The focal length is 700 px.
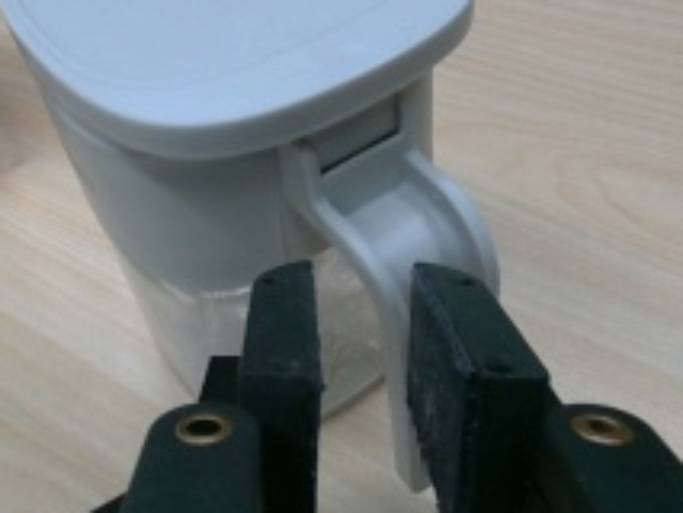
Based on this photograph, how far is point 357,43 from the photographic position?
4.48 inches

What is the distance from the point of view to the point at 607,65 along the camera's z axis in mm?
292

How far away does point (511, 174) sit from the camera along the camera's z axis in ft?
0.835

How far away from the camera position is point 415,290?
0.326 ft

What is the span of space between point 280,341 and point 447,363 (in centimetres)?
2.0

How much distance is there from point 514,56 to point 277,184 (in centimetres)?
22.6

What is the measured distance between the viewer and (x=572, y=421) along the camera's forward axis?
73 millimetres

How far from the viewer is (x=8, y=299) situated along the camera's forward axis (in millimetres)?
229

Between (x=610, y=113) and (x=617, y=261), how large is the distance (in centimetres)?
7.4

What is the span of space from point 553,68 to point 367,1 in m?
0.193

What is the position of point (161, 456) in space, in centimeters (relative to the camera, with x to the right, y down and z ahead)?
(-1.7, 1.9, 6.4)

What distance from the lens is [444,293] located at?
93mm

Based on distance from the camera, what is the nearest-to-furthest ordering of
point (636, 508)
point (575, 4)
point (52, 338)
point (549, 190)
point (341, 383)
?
1. point (636, 508)
2. point (341, 383)
3. point (52, 338)
4. point (549, 190)
5. point (575, 4)

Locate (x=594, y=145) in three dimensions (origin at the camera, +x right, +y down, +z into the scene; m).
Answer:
(0.092, -0.040, 0.262)

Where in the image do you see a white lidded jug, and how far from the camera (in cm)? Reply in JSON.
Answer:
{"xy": [238, 1], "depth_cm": 12.3}

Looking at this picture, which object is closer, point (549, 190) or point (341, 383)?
point (341, 383)

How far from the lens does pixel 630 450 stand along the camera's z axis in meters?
0.068
